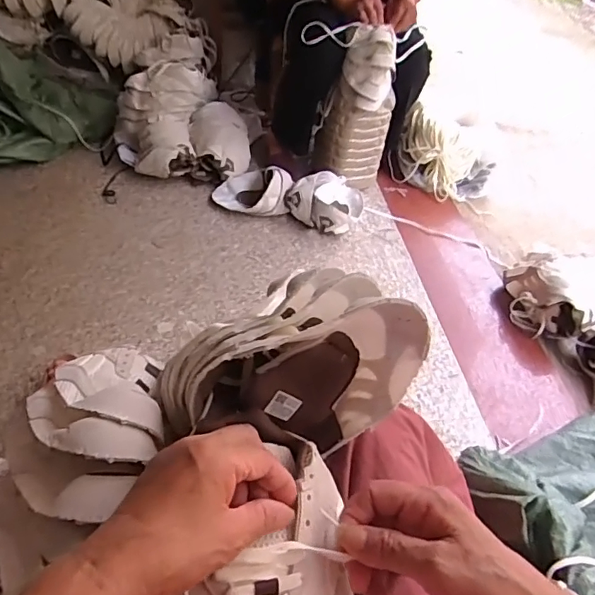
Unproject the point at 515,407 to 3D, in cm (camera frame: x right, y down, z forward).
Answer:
(46.1, 23.2, 106.2)

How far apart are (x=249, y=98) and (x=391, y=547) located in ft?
5.774

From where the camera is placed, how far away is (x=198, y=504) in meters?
0.265

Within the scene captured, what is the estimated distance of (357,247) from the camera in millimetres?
1347

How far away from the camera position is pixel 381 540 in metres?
0.304

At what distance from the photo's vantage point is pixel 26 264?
118.2 centimetres

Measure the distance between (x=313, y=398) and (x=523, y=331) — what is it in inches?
36.48

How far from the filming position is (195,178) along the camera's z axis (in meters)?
1.471

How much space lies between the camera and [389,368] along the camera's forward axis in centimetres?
40.7

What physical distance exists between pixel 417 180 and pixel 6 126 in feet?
4.001

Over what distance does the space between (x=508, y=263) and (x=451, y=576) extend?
129.4cm

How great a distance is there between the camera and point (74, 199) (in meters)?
1.376

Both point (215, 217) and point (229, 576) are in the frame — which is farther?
point (215, 217)

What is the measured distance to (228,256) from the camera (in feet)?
4.163

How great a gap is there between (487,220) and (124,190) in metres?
1.088

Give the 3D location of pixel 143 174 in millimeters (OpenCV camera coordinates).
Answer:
(-436, -350, 1429)

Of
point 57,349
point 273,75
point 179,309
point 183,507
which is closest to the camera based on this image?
point 183,507

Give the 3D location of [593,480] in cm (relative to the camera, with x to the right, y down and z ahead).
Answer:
(52.7, 32.4, 89.2)

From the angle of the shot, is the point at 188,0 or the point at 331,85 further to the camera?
the point at 188,0

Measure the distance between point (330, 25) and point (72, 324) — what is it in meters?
0.981

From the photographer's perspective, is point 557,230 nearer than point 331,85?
No

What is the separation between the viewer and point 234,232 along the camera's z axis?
1344mm

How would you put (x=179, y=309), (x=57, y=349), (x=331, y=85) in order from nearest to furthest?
(x=57, y=349) < (x=179, y=309) < (x=331, y=85)
